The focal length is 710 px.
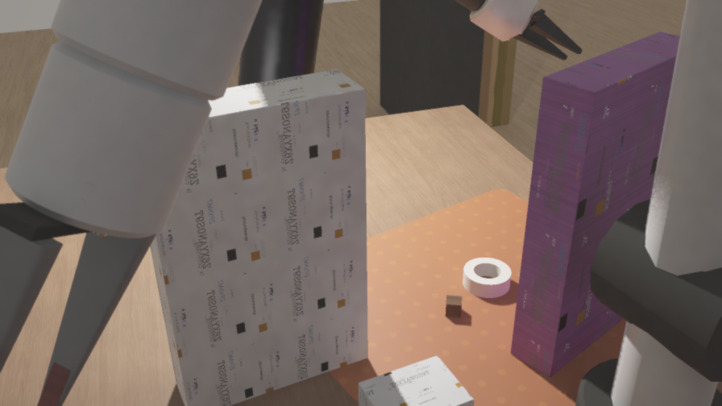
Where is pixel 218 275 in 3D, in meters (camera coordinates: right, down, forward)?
(-0.121, 0.061, 0.600)

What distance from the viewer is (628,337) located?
0.579m

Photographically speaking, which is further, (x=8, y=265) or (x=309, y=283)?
(x=309, y=283)

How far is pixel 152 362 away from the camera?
0.727 m

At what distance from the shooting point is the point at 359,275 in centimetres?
67.1

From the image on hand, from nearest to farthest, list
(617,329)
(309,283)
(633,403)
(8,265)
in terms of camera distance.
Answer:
1. (8,265)
2. (633,403)
3. (309,283)
4. (617,329)

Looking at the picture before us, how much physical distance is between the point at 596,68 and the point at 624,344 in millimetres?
233

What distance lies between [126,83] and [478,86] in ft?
8.884

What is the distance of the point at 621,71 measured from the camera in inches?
23.25

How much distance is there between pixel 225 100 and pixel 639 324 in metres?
0.369

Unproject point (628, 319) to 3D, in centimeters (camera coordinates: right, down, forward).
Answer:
(21.4, 9.3, 56.5)

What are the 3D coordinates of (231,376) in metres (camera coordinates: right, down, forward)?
(-0.120, 0.161, 0.656)

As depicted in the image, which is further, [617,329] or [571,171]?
[617,329]

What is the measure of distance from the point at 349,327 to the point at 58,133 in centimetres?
46.9

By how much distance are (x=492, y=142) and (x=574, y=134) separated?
0.604 m

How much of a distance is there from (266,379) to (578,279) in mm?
308

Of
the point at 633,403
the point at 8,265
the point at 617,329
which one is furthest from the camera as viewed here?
the point at 617,329

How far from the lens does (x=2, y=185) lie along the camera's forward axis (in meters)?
1.070

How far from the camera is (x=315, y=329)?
2.218 feet

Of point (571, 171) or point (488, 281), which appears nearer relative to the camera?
point (571, 171)

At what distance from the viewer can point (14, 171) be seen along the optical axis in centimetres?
27.2

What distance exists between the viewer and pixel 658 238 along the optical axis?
0.517 m

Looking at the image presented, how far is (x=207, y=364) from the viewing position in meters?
0.637
